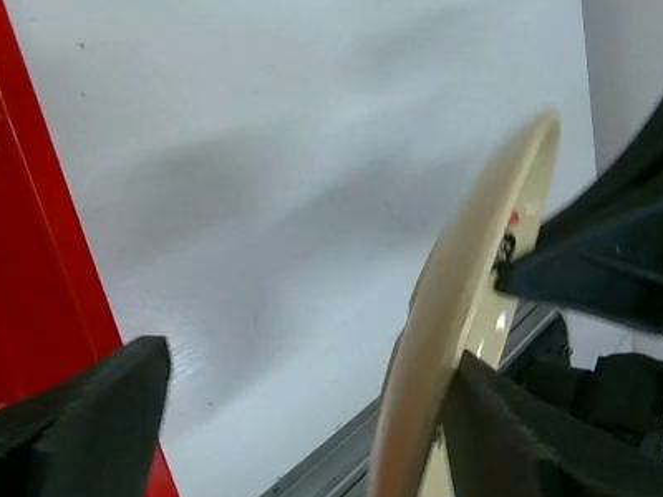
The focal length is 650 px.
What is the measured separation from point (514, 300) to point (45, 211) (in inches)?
7.42

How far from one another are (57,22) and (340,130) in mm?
198

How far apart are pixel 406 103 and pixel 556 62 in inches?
10.81

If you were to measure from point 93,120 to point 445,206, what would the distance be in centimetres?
31.2

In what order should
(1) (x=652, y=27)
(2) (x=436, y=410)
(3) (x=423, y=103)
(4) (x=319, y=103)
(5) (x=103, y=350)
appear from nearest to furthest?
(2) (x=436, y=410) < (5) (x=103, y=350) < (4) (x=319, y=103) < (3) (x=423, y=103) < (1) (x=652, y=27)

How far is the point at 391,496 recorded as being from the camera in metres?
0.14

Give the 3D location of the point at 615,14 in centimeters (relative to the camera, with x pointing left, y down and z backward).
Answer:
(-32.3, -26.6, -75.2)

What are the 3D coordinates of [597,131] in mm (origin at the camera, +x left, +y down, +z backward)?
(-325, -142, -804)

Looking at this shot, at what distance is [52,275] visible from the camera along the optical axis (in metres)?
0.23

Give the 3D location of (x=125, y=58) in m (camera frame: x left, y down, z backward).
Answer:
(0.102, -0.094, -0.326)

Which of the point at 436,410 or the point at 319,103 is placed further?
the point at 319,103

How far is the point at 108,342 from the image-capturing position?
0.24 metres

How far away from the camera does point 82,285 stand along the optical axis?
23.3 cm

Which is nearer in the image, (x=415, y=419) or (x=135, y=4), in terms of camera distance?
(x=415, y=419)

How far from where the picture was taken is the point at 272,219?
40.2 centimetres

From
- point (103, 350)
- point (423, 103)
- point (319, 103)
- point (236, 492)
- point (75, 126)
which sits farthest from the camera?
point (423, 103)

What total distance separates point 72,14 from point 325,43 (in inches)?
6.86

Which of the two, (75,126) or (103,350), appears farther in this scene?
(75,126)

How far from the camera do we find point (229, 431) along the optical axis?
1.258 feet

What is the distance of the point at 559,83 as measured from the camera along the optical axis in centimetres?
70.1

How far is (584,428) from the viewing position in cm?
9.1

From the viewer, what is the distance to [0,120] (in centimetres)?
21.4

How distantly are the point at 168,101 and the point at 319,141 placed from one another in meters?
0.12
